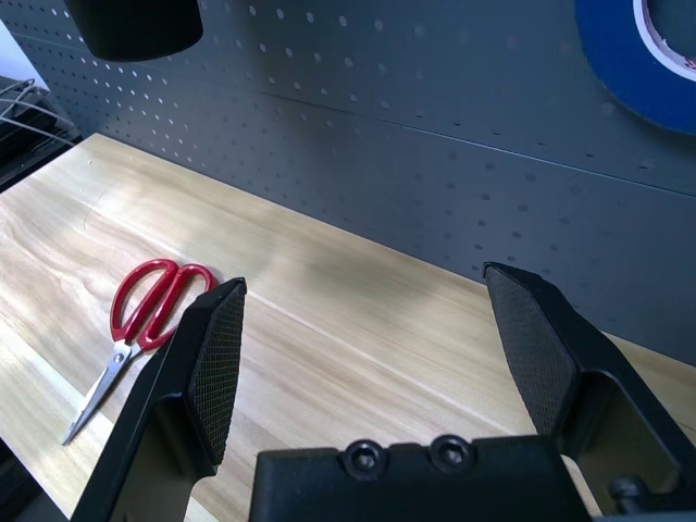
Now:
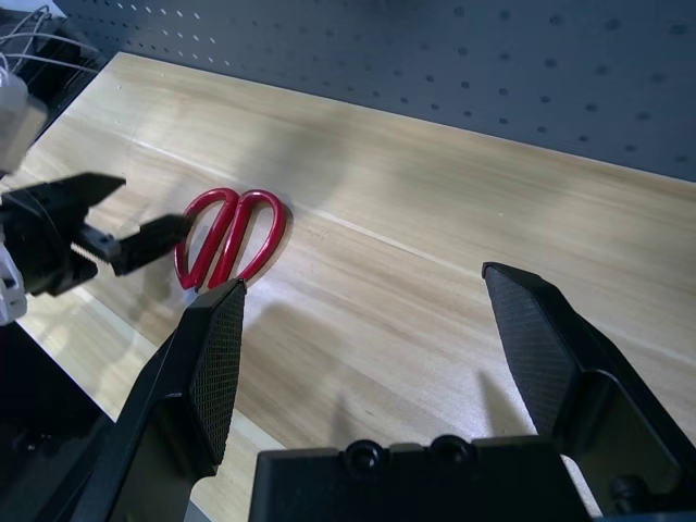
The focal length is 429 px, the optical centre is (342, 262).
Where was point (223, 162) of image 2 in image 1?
[171, 238]
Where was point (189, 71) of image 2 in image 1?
[155, 159]
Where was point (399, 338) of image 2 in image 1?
[292, 396]
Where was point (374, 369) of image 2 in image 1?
[268, 420]
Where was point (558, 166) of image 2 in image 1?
[429, 275]
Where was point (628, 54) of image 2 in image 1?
[462, 206]
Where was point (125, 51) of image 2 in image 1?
[101, 133]
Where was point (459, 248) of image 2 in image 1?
[349, 329]
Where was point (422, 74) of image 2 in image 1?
[336, 195]
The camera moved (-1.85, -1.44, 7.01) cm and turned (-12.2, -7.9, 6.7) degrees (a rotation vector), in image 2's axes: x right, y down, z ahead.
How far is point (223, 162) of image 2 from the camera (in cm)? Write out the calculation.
Same point in image 1: (171, 238)
Lens distortion: small
Corrected for the turn = (171, 238) rotated by (12.2, 7.9, -6.7) degrees = (226, 164)
Parallax in x = 226 − 223 = 3 px, too small to triangulate
Depth ≈ 34.3 cm
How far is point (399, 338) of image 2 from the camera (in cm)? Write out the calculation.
Same point in image 1: (292, 396)
Lens distortion: small
Corrected for the turn = (292, 396) rotated by (12.2, 7.9, -6.7) degrees = (362, 302)
Parallax in x = 362 − 399 = -37 px
Pixels from centre = 362 − 342 = 20 px
Depth = (focal length × move right − pixels from centre × move ahead) ÷ parallax = (429 × (-1.85) − 20 × 7.01) ÷ (-37) = (-793.65 − 140.2) ÷ (-37) = -933.85 ÷ (-37) = 25.2 cm
